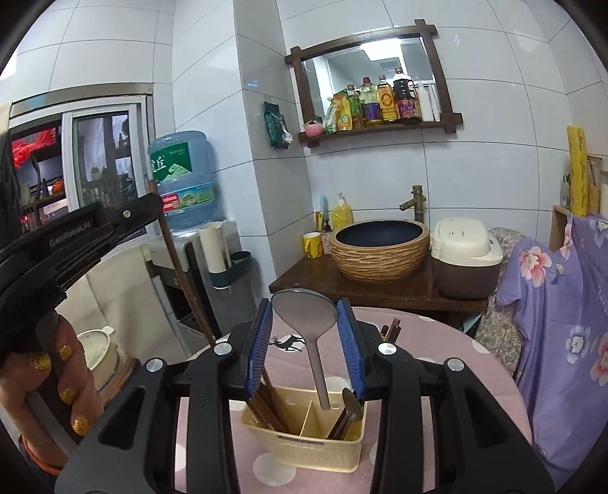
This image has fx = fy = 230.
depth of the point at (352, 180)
roughly 1.076m
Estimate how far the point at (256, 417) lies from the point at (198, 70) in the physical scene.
roughly 1.254m
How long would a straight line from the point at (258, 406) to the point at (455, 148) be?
roughly 1.095m
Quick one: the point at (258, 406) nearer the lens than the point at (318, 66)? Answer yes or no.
yes
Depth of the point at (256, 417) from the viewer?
roughly 0.235m
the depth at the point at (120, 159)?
roughly 0.805m
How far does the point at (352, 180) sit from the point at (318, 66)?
roughly 0.635m
